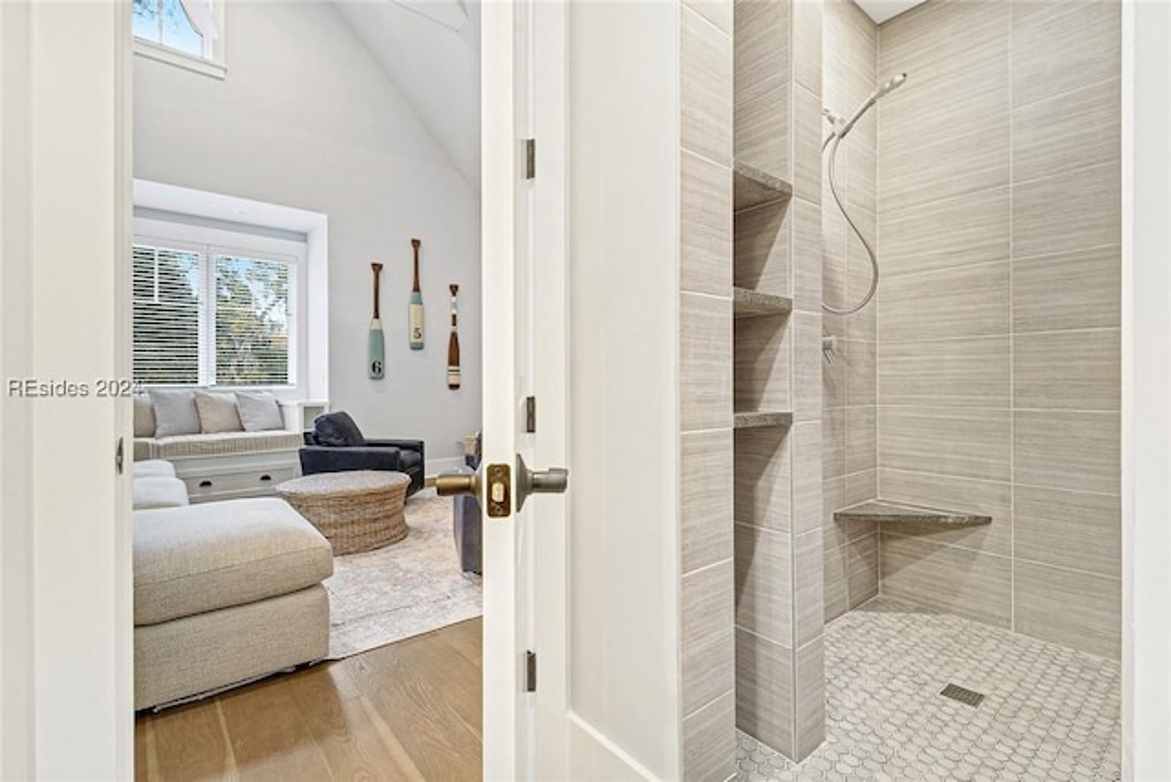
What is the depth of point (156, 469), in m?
3.293
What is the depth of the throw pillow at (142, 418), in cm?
439.8
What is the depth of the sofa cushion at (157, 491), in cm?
254.9
